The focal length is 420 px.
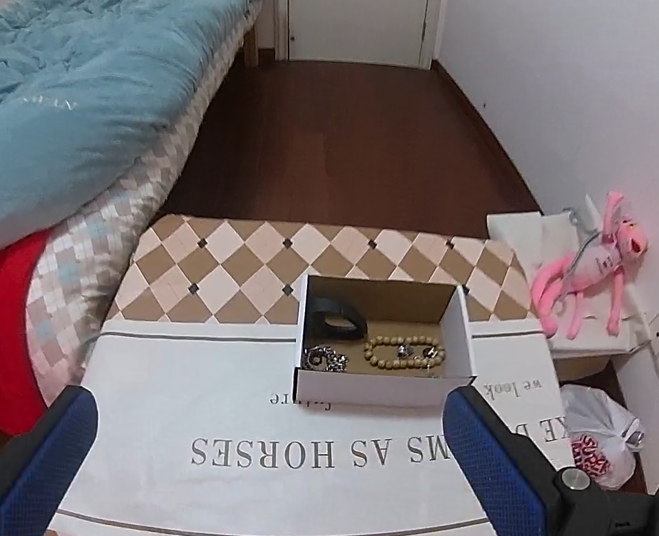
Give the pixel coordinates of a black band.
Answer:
(337, 322)

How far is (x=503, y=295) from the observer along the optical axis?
1.836 feet

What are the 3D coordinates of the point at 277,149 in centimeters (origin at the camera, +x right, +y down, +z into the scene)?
(-19.1, -45.7, 157.4)

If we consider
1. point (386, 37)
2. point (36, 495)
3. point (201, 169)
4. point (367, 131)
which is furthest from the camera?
point (386, 37)

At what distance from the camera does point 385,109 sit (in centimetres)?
189.3

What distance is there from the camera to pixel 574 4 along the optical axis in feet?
3.084

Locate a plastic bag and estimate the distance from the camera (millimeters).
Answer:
(602, 439), 685 millimeters

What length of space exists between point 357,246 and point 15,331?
481 mm

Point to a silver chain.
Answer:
(325, 357)

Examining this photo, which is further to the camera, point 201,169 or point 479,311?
point 201,169

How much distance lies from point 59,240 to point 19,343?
15.8 centimetres

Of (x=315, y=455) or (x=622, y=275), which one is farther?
(x=622, y=275)

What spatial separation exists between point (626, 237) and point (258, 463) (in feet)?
2.958

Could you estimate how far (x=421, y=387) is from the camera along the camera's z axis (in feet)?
1.316

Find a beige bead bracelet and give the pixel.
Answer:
[403, 353]

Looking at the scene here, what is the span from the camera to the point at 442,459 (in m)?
0.398

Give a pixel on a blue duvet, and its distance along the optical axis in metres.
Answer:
(24,129), 0.461 metres

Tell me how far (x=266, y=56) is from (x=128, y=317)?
218.1 cm

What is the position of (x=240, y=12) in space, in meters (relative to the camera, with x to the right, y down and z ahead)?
(-0.289, -0.922, 1.300)

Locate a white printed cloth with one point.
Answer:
[265,459]

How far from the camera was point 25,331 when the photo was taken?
430 mm

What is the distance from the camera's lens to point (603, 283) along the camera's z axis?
0.897 meters

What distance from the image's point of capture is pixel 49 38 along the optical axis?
3.290ft
